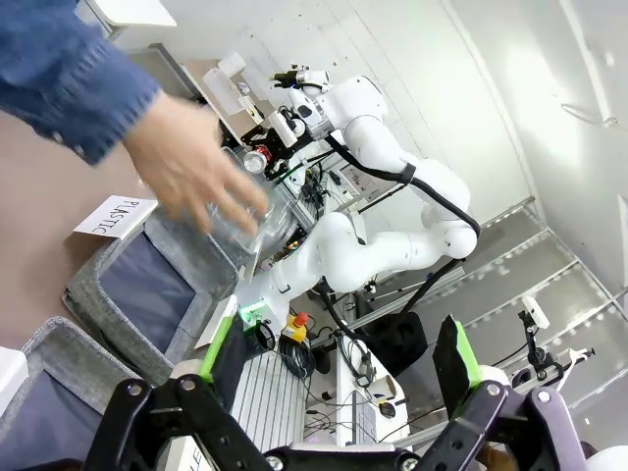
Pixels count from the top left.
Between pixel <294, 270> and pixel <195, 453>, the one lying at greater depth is pixel <294, 270>.
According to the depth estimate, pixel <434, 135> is 3.24 meters from the camera.
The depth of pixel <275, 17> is 2.77 meters.
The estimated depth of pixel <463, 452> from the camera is 0.07 meters.
